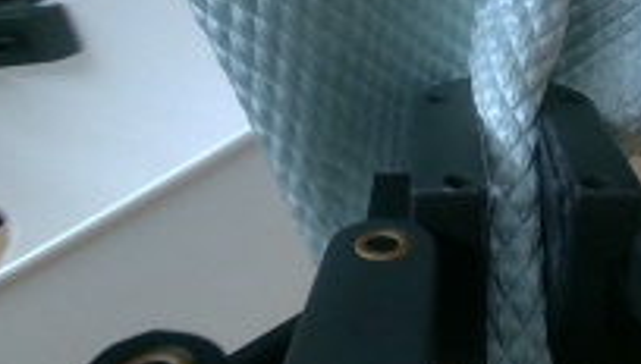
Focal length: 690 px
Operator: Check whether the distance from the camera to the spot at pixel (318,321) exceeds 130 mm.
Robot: no
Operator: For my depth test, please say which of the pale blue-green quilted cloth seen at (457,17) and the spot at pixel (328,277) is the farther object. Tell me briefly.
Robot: Probably the pale blue-green quilted cloth seen at (457,17).
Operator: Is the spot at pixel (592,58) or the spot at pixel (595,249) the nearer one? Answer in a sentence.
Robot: That would be the spot at pixel (595,249).
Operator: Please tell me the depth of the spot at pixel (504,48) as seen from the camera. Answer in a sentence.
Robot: The depth is 93 mm.
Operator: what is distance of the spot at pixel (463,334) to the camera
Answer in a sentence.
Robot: It's roughly 79 mm from the lens.
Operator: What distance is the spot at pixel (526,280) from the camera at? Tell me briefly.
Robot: Somewhere near 81 mm.
